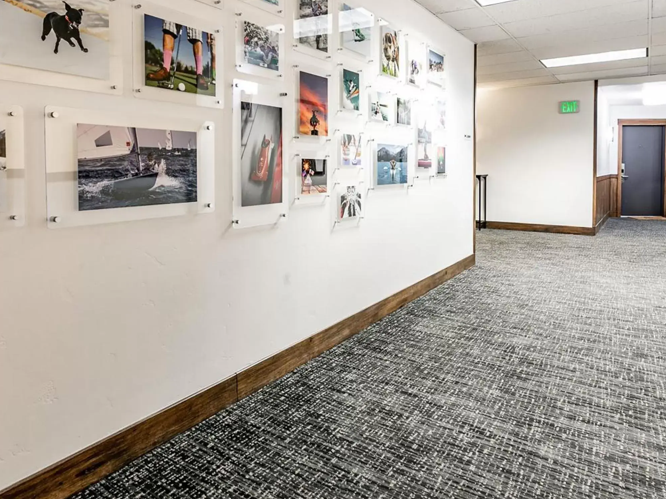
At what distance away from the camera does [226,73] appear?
7.38 feet

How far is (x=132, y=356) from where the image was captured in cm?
195

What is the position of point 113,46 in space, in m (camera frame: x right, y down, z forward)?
(-0.76, -0.70, 1.77)

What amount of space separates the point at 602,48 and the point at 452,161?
239cm

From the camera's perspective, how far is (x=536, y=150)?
8.32m

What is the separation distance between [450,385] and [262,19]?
1.98 m

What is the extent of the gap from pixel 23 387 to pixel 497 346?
97.2 inches

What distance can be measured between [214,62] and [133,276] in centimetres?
95

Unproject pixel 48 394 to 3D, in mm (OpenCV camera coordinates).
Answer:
(-906, 459, 1684)

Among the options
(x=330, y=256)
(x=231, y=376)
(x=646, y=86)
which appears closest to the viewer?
(x=231, y=376)

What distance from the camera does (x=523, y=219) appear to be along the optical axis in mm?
8553

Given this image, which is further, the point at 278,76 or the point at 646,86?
the point at 646,86

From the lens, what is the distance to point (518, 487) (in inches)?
71.1

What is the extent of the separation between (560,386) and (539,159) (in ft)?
21.2

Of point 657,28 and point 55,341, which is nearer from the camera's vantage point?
point 55,341

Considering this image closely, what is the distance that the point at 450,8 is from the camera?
4.15 metres

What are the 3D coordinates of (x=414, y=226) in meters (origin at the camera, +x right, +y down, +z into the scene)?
(0.66, -0.19, 4.22)

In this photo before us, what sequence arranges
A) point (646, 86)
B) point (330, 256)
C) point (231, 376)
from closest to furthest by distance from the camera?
point (231, 376)
point (330, 256)
point (646, 86)

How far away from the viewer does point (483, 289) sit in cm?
455

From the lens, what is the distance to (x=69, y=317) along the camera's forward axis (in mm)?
1728

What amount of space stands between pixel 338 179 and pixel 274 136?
0.68m

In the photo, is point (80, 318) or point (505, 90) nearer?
point (80, 318)

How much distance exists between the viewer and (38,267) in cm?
162
